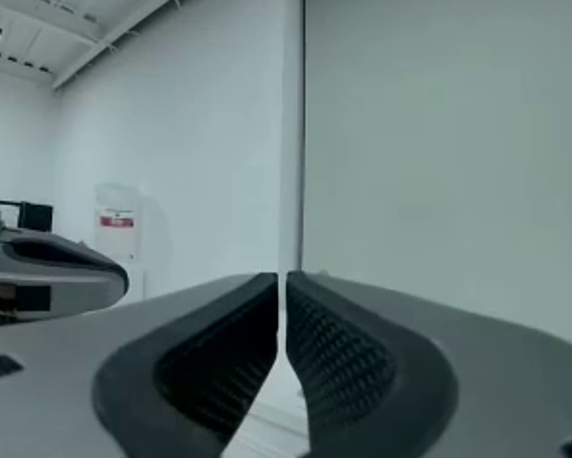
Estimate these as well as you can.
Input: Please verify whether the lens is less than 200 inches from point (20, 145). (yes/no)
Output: yes
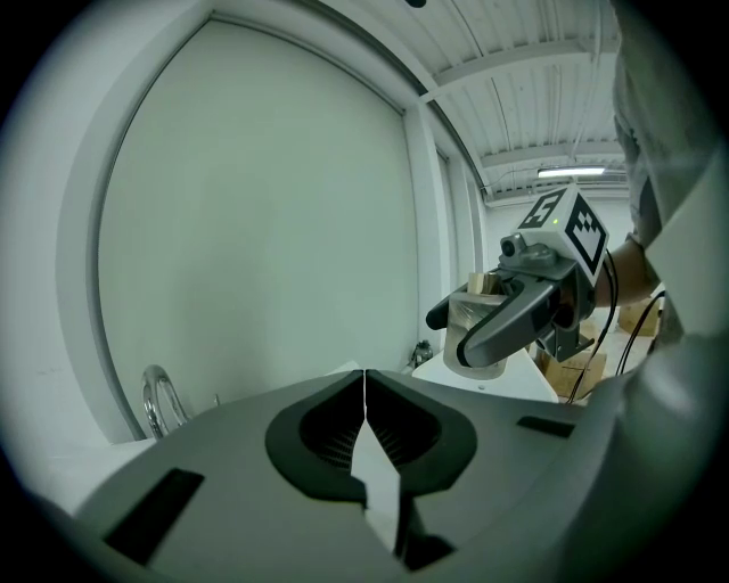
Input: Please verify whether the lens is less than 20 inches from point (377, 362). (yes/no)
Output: no
